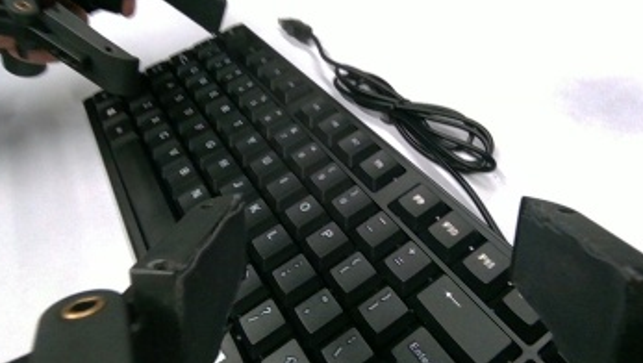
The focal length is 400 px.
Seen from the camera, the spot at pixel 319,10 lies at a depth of thirty-five centimetres.
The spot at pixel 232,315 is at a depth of sixteen centimetres.
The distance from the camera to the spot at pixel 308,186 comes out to nineteen centimetres.
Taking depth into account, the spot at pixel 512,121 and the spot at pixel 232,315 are eighteen centimetres apart.
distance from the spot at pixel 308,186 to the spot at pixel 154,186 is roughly eight centimetres
